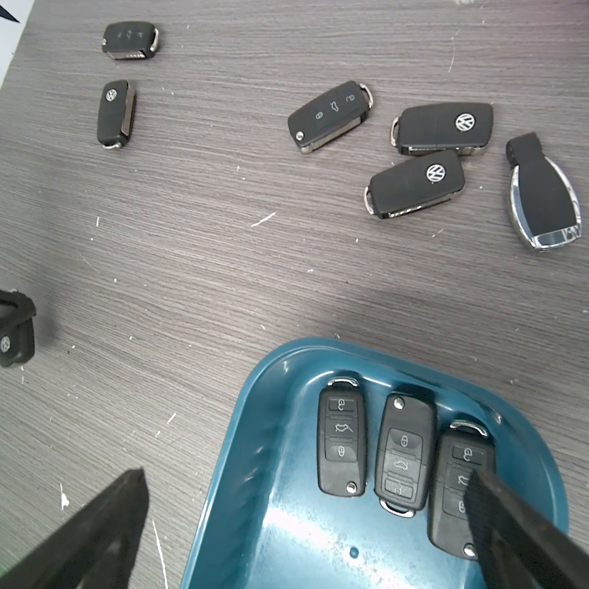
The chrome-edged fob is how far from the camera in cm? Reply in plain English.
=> The scene depth at the chrome-edged fob is 21.1 cm.
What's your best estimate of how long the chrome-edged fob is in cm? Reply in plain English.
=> The overall length of the chrome-edged fob works out to 7.4 cm.
